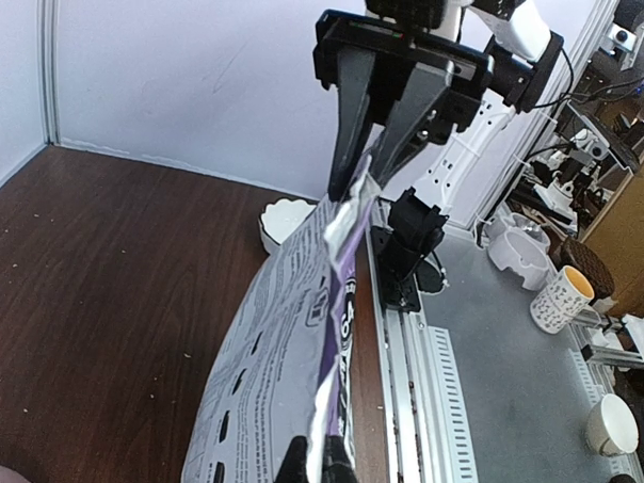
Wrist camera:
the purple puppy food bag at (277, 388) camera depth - 14.9 centimeters
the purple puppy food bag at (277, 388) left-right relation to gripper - left
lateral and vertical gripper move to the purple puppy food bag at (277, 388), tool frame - left: 1.7 centimeters, down: 2.3 centimeters
